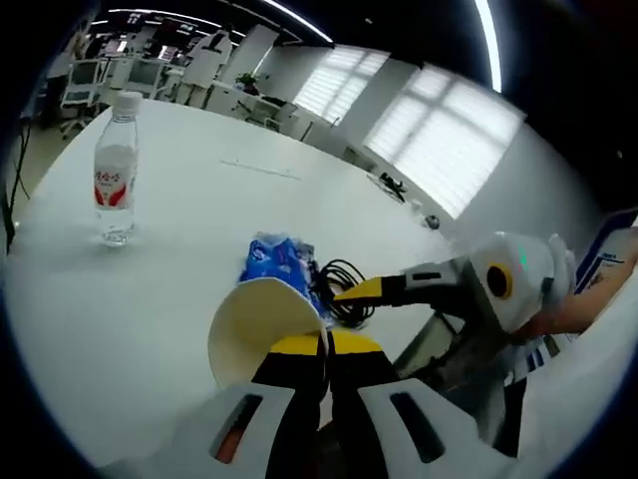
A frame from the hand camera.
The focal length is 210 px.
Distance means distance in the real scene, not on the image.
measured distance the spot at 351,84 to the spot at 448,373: 427 centimetres.
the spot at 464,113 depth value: 199 centimetres.
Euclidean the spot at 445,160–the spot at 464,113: 78 centimetres.
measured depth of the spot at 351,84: 316 centimetres.
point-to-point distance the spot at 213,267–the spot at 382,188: 152 centimetres.
